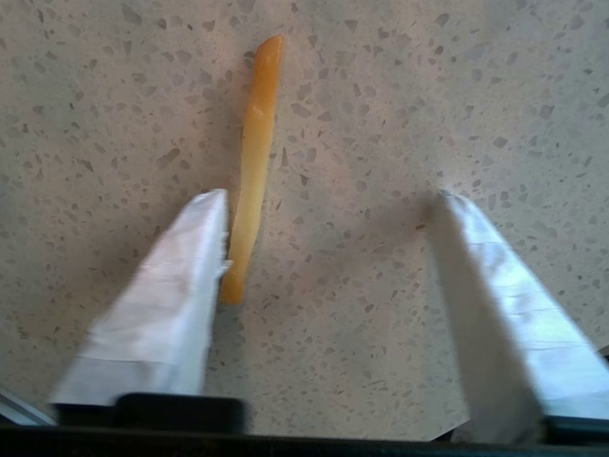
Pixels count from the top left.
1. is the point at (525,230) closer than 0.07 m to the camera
nope
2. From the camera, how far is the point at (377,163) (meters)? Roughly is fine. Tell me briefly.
Looking through the camera, the point at (377,163) is about 0.10 m away.
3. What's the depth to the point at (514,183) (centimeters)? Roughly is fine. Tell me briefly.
The distance between the lens and the point at (514,183) is 10 cm.
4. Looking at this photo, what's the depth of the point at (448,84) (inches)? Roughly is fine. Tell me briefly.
The point at (448,84) lies at roughly 4 in from the camera.
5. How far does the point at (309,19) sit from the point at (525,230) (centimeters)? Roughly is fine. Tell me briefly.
The point at (525,230) and the point at (309,19) sit about 8 cm from each other.
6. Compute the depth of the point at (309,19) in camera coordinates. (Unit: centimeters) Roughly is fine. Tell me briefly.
In this image, the depth of the point at (309,19) is roughly 8 cm.
